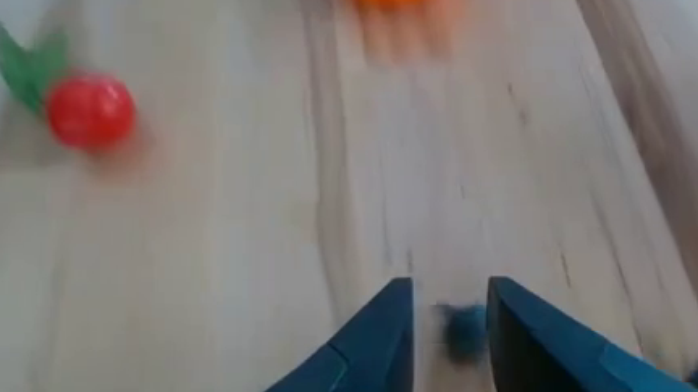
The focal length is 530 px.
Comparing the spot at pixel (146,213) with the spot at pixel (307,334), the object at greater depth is the spot at pixel (146,213).
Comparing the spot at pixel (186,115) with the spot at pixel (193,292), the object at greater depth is the spot at pixel (186,115).
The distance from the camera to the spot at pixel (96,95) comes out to 17.2 cm.
